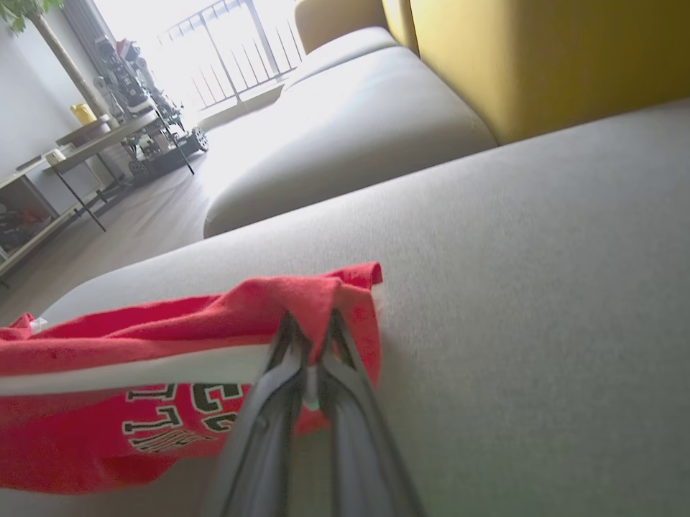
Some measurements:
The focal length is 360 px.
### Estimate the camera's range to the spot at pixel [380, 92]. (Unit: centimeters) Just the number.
82.8

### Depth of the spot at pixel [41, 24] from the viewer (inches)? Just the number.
87.9

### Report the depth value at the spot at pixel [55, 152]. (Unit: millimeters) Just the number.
1879

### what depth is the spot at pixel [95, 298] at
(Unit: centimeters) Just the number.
46.3

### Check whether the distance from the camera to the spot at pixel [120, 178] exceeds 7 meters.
No.

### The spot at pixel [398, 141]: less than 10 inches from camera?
No.

